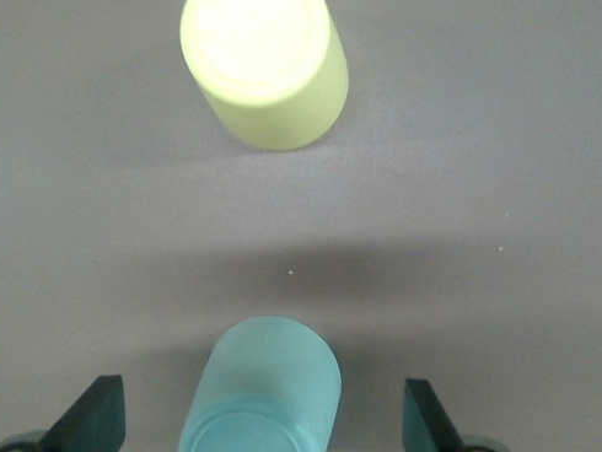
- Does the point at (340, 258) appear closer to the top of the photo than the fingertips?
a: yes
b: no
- a: yes
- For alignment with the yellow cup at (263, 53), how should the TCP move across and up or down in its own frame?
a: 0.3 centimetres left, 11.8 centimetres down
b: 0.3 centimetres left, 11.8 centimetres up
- b: 0.3 centimetres left, 11.8 centimetres up
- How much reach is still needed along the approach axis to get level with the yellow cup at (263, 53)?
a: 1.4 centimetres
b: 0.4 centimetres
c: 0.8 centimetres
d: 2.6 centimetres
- d: 2.6 centimetres
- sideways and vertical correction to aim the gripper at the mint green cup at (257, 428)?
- 0.5 centimetres left, 1.9 centimetres down
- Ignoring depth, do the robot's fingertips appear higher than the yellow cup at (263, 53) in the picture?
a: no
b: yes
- a: no
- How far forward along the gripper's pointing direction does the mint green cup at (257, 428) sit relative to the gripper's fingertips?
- 0.9 centimetres
